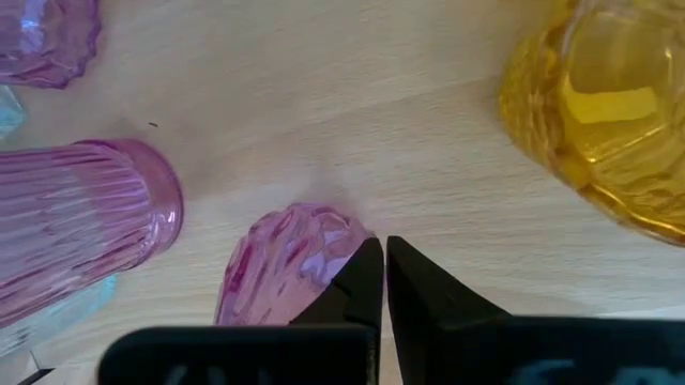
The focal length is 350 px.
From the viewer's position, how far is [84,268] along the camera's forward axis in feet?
0.424

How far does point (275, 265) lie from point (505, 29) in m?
0.125

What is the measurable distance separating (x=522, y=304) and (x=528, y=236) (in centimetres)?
3.2

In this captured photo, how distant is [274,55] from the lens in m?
0.153

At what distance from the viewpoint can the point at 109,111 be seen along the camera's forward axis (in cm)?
17.4

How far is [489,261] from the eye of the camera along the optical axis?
0.153 meters

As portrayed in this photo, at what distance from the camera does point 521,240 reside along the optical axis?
0.487 ft

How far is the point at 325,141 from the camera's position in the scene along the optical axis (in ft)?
0.513

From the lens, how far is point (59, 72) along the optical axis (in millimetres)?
159

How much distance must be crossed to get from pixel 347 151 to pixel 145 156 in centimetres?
9.8

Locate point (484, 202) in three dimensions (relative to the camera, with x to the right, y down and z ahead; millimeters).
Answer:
(58, 5, 148)

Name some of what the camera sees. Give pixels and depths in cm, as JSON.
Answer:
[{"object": "small pink vase", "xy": [285, 262], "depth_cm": 12.5}]

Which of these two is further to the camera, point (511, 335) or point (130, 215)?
point (130, 215)

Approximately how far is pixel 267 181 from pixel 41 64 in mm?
109

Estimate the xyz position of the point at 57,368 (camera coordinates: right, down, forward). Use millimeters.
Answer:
(-189, 114, 223)

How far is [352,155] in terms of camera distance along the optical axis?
0.155 m

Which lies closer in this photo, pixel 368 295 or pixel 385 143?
pixel 368 295

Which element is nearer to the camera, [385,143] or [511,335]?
[511,335]
